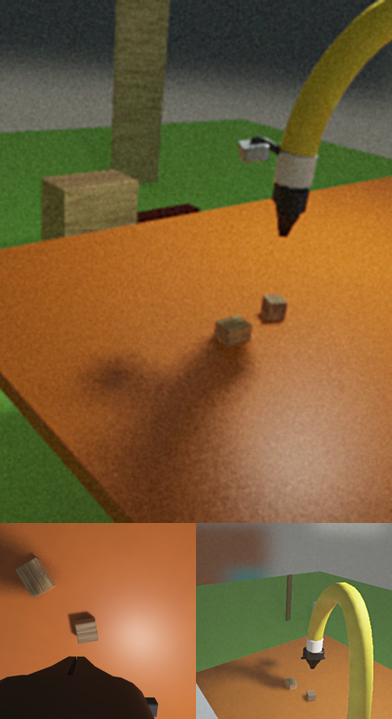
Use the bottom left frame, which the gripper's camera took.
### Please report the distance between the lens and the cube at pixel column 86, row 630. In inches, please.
about 9.8 inches

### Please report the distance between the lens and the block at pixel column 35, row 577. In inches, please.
about 9.3 inches

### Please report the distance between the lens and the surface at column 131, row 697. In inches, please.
about 2.5 inches

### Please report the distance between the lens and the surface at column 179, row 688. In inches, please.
about 12.4 inches

